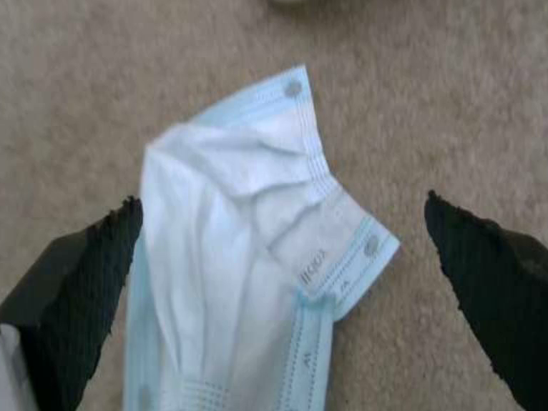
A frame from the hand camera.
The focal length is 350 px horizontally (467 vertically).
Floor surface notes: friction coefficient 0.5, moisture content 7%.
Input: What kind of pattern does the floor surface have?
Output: Mottled, speckled brown-beige
Input: Report the depth value at the white-and-blue face mask at pixel (235, 269). I need it in meters. Use a full sentence.
Output: The white-and-blue face mask at pixel (235, 269) lies at roughly 0.142 metres from the camera.
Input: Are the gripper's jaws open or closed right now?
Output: The gripper is open, with its two jaws spread apart.
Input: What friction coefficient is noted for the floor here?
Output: 0.5
Input: how far apart the white-and-blue face mask at pixel (235, 269) and the spot at (276, 79)
I need it in meters. Use a full sentence.
Output: In the real scene, the white-and-blue face mask at pixel (235, 269) and the spot at (276, 79) are separated by 0.080 metres, point to point.
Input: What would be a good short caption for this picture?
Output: Crumpled face mask on carpet
